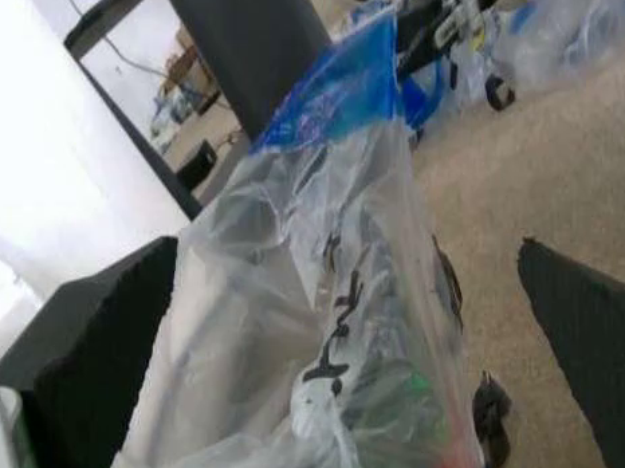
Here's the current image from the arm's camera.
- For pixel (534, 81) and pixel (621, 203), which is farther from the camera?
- pixel (534, 81)
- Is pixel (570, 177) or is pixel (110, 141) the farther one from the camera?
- pixel (110, 141)
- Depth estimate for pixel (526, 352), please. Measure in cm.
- 50 cm
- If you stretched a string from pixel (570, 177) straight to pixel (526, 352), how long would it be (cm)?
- 24 cm
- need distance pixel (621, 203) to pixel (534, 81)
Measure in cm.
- 28 cm
